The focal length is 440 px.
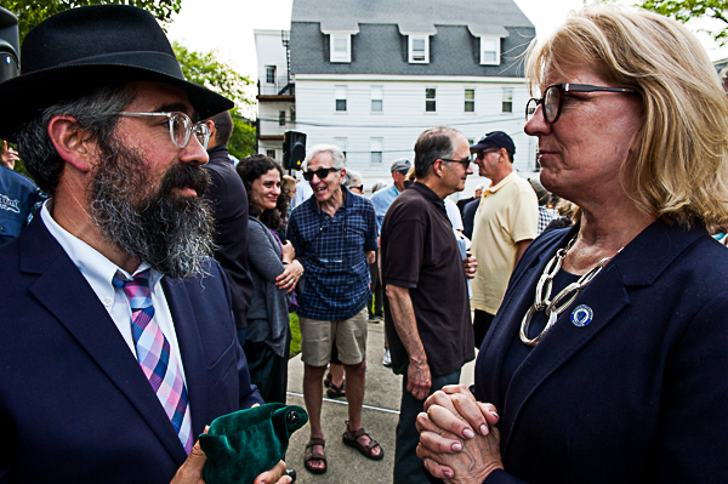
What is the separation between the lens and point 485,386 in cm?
158

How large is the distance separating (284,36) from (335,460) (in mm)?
36488

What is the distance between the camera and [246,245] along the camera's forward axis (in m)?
3.25

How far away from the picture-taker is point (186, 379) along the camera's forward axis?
4.83 feet

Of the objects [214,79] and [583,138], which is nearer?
[583,138]

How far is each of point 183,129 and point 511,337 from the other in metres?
1.39

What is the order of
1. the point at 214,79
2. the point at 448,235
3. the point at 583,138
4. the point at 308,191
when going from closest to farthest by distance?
1. the point at 583,138
2. the point at 448,235
3. the point at 308,191
4. the point at 214,79

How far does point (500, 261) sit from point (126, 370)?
11.4 ft

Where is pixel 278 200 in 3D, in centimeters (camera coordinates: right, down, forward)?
(-92, -45, 481)

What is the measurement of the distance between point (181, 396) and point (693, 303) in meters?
1.49

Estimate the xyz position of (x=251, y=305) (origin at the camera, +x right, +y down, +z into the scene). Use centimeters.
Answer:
(-88, 49, 348)

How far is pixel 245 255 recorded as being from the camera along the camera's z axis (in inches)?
128

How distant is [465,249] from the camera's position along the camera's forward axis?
3.96 m

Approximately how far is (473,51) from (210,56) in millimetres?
16850

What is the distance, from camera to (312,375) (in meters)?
3.77

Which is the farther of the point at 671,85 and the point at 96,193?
the point at 96,193

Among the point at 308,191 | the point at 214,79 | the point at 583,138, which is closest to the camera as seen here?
the point at 583,138

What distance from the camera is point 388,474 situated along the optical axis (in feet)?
11.3

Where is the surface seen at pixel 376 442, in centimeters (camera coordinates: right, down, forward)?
(11, 171, 379)

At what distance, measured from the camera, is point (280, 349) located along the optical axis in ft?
11.2

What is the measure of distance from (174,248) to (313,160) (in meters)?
2.56

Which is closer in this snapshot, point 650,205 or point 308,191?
point 650,205

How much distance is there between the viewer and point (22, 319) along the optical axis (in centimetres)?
118
